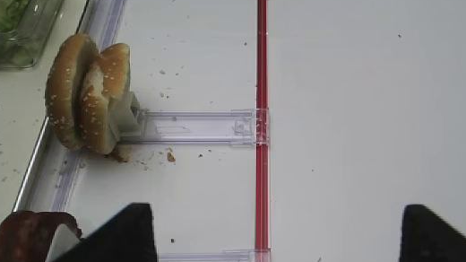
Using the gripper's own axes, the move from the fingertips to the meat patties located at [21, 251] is 158mm left, 104mm down and 125mm forward.
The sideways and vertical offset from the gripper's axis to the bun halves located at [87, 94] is 141mm left and 31mm down.
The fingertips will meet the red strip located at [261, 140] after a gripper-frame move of 14mm left, 94mm down and 266mm forward.
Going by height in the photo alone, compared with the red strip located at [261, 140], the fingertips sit lower.
